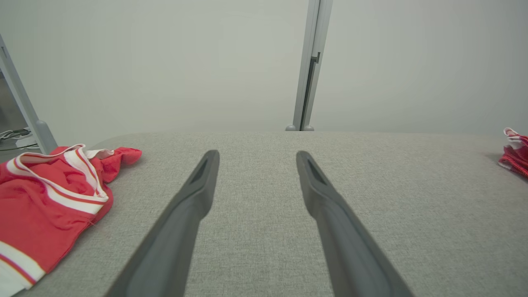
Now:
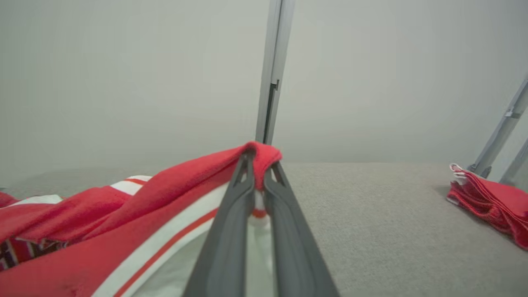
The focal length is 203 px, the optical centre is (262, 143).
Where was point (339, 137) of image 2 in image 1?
[380, 111]
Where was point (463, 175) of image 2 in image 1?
[518, 138]
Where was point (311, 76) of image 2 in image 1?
[353, 47]
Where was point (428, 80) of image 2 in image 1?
[483, 49]
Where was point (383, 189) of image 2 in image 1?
[430, 153]
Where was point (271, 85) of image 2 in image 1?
[312, 58]
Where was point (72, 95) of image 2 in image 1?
[134, 74]
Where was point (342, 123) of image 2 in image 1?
[385, 96]
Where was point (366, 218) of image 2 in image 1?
[412, 173]
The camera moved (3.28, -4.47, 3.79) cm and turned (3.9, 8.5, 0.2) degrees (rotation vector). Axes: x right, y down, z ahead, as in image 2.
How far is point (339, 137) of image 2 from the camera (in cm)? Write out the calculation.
Match in image 1: (380, 111)
Lens distortion: small
With the camera's turn undone = (380, 111) rotated by (-3.9, -8.5, -0.2) degrees = (342, 126)
Disparity in y = 126 - 137 = -11 px
Pixels from centre = 126 - 143 = -17 px
Depth = (focal length * move down - pixels from centre * move ahead) / disparity = (203 * (-4.47) - (-17) * 3.79) / (-11) = (-907.41 - (-64.43)) / (-11) = -842.98 / (-11) = 76.6 cm
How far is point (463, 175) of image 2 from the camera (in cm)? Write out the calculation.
Match in image 1: (518, 138)
Lens distortion: too large to triangulate
Depth ~ 35.5 cm
